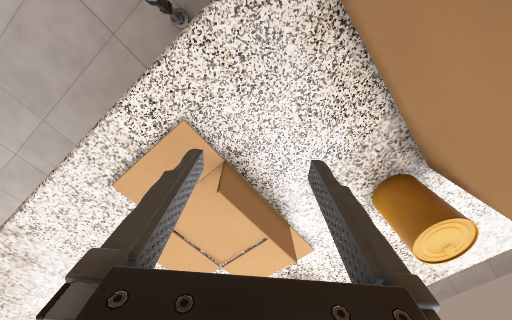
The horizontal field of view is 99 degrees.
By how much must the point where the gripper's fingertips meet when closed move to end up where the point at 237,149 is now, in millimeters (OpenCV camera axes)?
(-37, -24, 266)

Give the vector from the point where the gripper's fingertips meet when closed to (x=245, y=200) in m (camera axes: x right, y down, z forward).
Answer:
(-0.020, 0.070, 0.229)

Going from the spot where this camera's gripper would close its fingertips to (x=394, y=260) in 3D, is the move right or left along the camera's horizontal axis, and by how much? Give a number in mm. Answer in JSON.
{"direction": "right", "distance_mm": 51}

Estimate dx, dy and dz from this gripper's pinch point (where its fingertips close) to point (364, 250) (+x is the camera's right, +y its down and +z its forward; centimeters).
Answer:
(4.2, 3.2, -8.2)

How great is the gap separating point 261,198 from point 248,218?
106mm

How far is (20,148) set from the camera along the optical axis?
1504mm

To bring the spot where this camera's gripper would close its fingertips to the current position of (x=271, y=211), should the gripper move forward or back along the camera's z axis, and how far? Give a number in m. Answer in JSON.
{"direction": "forward", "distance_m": 0.301}

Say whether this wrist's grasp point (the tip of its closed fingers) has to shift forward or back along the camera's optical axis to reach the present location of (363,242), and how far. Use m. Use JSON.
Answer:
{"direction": "back", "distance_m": 0.078}

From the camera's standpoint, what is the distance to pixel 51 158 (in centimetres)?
154.2

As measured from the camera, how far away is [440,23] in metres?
0.197

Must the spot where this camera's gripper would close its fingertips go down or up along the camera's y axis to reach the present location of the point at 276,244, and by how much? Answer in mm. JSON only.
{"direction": "down", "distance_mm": 148}

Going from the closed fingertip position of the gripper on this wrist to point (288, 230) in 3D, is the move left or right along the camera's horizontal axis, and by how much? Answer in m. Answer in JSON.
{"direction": "right", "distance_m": 0.071}

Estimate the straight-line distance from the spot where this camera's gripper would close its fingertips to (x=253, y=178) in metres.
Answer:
0.299

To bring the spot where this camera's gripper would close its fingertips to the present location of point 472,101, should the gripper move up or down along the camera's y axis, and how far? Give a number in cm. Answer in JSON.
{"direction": "up", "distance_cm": 6.4}

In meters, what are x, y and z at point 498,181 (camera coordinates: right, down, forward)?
(0.306, 0.027, 0.276)

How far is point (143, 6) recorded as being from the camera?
3.821 feet

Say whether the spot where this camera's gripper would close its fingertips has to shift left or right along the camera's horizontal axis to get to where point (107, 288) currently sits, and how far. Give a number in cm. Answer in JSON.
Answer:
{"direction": "left", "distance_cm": 3.6}

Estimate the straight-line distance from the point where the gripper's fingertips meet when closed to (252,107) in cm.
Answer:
25.0

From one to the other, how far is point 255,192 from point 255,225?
0.324ft

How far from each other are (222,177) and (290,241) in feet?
0.668
